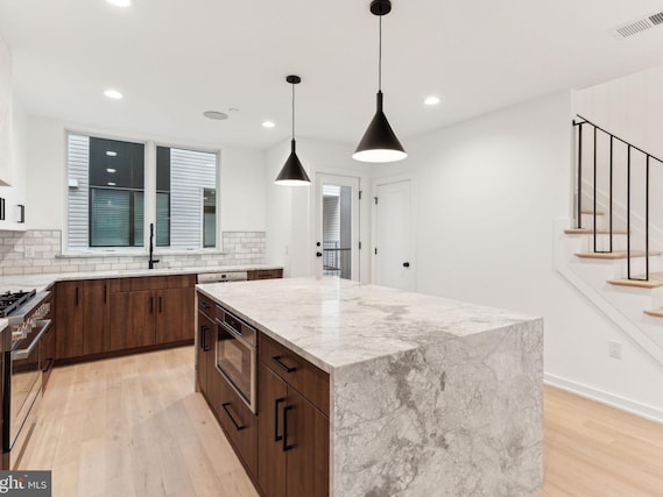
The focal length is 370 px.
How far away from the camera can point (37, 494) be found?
1667 millimetres

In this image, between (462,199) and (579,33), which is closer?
(579,33)

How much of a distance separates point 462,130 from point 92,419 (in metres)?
4.29

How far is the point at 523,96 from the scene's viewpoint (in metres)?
3.32

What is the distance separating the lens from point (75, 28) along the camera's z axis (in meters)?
2.39

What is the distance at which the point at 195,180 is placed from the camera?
17.0 ft

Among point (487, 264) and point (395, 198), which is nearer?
point (487, 264)

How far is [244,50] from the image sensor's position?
2.62m

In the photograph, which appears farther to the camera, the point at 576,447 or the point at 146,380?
the point at 146,380

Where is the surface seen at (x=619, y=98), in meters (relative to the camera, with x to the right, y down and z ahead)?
(2.86, -1.49, 3.60)

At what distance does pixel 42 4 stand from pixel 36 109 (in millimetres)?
2265

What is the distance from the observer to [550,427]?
250 centimetres

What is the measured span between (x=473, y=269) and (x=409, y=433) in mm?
3019

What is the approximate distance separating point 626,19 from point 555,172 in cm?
132

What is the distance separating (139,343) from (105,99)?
8.23ft

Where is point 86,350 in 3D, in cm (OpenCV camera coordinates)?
(-248, 104, 386)

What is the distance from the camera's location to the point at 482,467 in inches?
61.3

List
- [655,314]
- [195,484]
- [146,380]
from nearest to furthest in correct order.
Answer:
1. [195,484]
2. [655,314]
3. [146,380]

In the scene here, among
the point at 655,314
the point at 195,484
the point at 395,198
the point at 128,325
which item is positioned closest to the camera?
the point at 195,484

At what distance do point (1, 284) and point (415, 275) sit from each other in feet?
13.8

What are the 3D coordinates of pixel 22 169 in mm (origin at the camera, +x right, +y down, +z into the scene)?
(-3081, -793, 3829)

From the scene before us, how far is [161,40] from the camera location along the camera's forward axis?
250 cm

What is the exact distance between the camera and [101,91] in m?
3.40
